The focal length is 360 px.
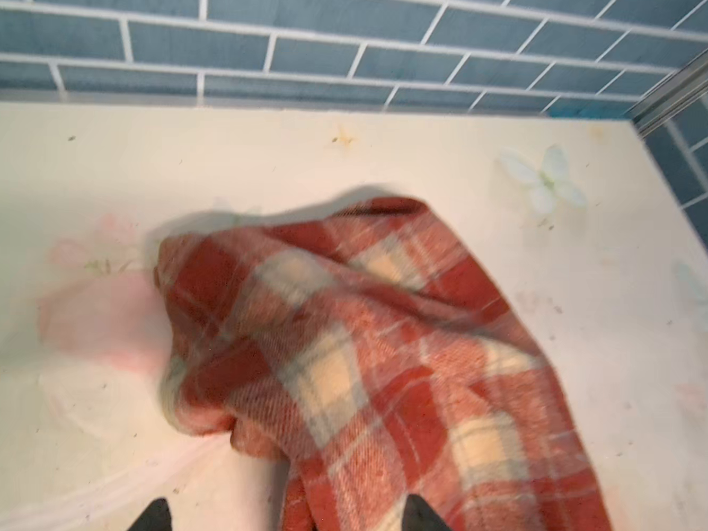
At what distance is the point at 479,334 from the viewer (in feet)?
0.82

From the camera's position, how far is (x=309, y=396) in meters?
0.17

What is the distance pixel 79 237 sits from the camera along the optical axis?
232 millimetres

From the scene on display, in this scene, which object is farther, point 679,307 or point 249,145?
point 679,307

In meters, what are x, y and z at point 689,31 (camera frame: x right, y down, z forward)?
(0.370, -0.245, 0.527)

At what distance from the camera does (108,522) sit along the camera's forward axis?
17.4cm

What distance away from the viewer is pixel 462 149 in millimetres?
442

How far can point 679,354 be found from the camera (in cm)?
44.6

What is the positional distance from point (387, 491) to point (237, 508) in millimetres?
101

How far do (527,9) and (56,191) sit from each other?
454 millimetres

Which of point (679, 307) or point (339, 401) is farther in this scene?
point (679, 307)

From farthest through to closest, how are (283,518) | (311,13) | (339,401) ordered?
(311,13) > (283,518) > (339,401)

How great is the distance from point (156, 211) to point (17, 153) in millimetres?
110

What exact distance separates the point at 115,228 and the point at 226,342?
0.449 ft

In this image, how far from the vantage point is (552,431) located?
0.820 ft

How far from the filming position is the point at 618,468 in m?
0.35

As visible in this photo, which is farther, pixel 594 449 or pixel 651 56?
pixel 651 56

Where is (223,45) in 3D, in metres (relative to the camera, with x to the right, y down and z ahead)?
(-0.119, -0.180, 0.317)

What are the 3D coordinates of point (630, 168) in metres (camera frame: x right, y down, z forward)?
(0.345, -0.112, 0.557)

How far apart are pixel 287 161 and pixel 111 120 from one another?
154 mm

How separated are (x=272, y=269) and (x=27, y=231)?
0.619 feet

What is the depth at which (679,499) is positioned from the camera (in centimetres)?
36.5

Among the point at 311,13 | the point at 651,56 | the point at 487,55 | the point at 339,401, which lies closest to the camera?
the point at 339,401
